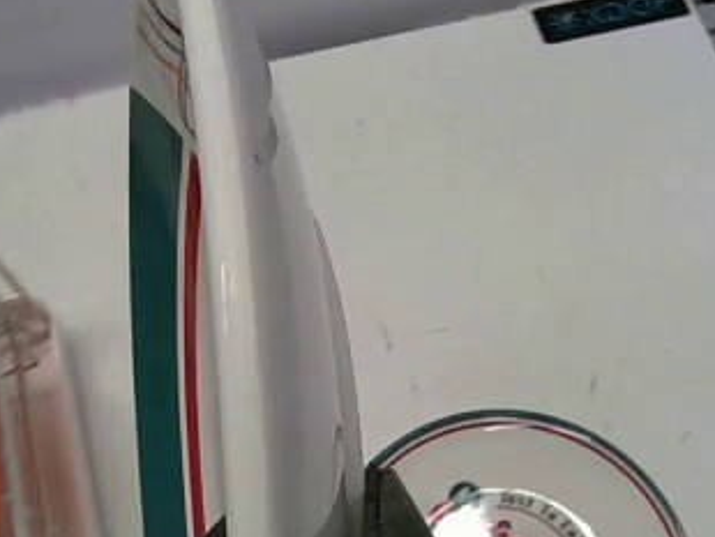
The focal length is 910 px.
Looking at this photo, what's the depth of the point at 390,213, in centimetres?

60

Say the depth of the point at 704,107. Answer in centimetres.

63

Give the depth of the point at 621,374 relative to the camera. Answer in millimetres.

535

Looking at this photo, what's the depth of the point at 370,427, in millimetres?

526

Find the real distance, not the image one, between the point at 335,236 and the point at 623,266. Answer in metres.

0.18

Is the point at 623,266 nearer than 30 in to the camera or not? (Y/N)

Y

